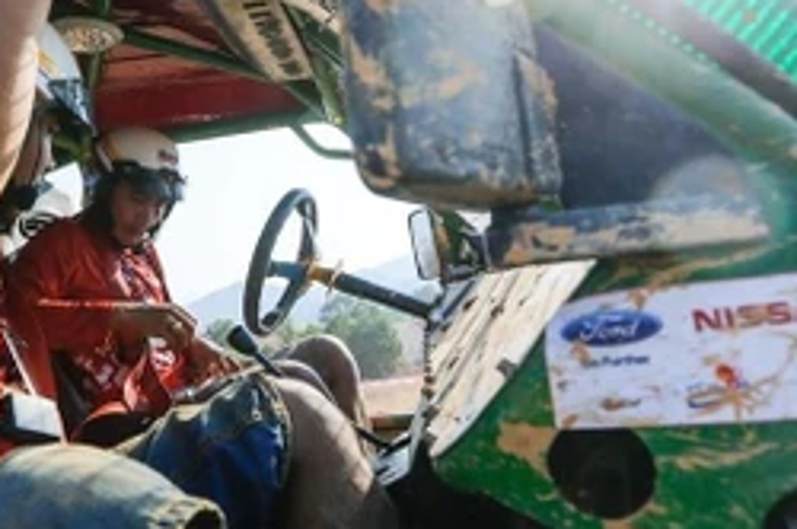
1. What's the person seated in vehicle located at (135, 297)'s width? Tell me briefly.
Around 0.49 metres, I'd say.
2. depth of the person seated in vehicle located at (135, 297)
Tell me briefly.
Roughly 2.73 metres.
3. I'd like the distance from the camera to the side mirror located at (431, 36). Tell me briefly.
Maybe 0.76 metres.
